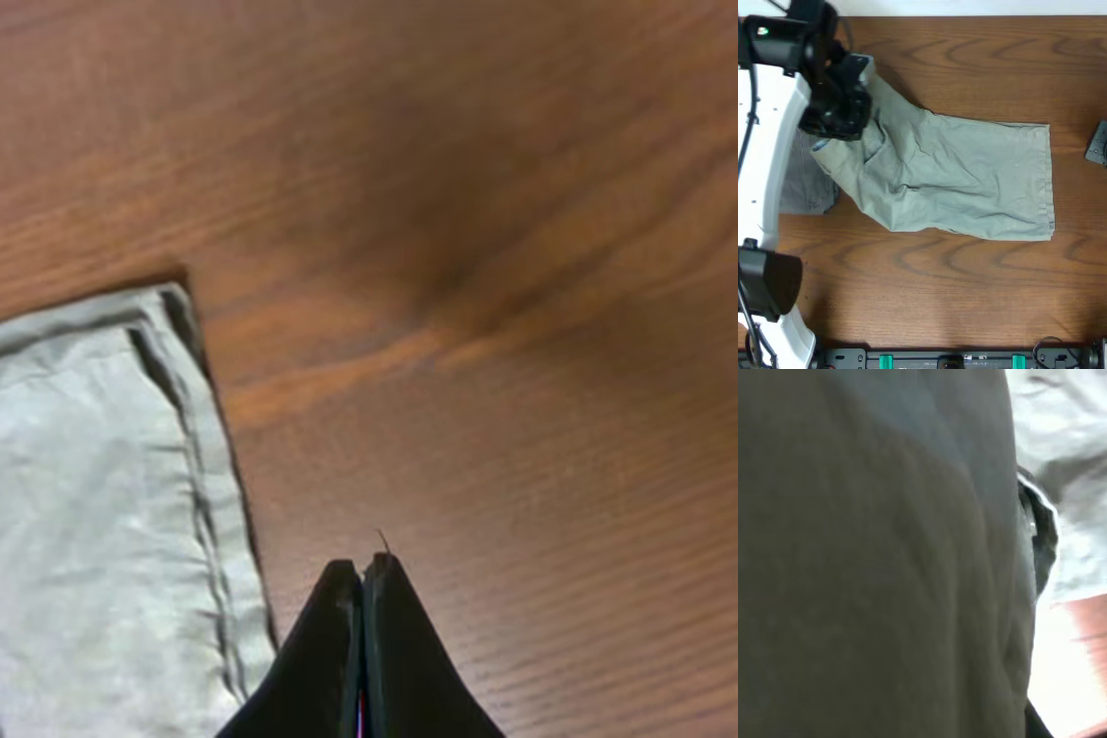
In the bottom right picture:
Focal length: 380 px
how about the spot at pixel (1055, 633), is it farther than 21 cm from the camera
yes
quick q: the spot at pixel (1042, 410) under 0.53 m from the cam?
yes
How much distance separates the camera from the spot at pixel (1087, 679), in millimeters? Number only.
378
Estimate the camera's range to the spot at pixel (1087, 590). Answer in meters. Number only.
0.343
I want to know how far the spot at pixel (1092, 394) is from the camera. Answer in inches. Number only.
11.2
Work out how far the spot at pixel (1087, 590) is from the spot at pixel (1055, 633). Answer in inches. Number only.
2.1
